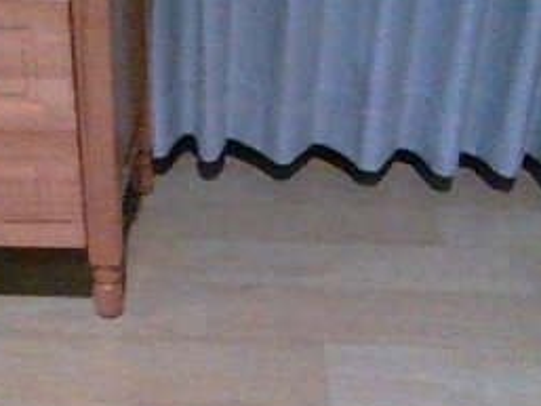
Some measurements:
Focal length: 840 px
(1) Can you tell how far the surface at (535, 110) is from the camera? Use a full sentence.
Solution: The depth at the surface at (535, 110) is 1.35 m.
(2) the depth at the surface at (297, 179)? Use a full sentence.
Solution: From where the picture was taken, the surface at (297, 179) is about 1.45 m away.
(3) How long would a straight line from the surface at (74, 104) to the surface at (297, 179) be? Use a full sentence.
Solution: Measured point to point, the surface at (74, 104) and the surface at (297, 179) are 0.62 m apart.
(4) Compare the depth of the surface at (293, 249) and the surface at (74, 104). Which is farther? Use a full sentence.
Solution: Between the surface at (293, 249) and the surface at (74, 104), the greater distance from the camera belongs to the surface at (293, 249).
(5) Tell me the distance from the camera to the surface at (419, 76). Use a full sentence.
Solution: The range from the camera to the surface at (419, 76) is 1.31 m.
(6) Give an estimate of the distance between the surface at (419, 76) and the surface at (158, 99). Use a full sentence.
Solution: From the surface at (419, 76) to the surface at (158, 99) it is 0.40 m.
